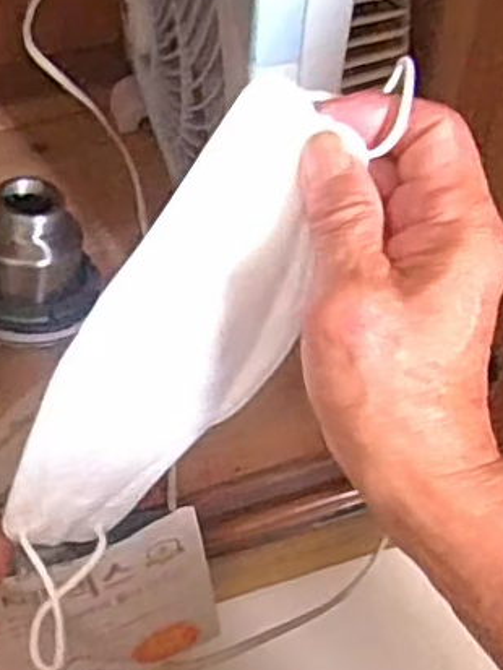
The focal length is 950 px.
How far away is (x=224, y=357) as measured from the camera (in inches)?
13.68

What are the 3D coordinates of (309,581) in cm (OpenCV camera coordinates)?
(4.2, 18.0, 68.4)

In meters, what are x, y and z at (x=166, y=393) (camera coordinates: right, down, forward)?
(-0.032, 0.022, 0.351)

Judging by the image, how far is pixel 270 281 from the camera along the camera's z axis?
33.2 cm

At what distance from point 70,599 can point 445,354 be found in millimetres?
201

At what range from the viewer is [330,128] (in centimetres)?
31.3

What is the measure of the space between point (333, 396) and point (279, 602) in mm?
442

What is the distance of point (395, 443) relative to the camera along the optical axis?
28.8 centimetres

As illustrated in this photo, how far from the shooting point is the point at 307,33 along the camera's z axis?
44.5 centimetres

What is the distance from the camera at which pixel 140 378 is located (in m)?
0.341

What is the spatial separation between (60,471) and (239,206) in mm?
124

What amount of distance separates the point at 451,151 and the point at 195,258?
0.290 feet

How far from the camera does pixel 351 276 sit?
290 mm

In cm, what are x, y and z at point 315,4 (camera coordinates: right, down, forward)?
(2.9, -14.8, 43.5)

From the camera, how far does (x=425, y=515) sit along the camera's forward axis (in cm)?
29.4

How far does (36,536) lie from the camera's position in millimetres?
369

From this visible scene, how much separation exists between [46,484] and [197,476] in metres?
0.256
